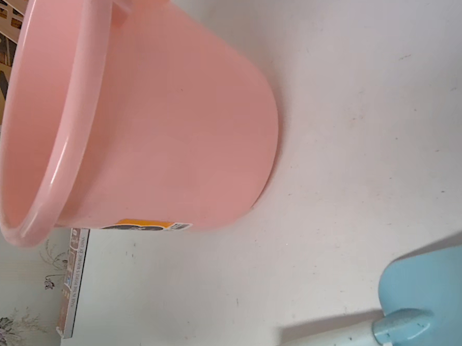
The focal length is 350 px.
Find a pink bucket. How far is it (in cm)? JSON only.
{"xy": [140, 129], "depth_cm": 21.8}
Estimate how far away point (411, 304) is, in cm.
22.6
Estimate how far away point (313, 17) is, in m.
0.32
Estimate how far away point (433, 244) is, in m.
0.22
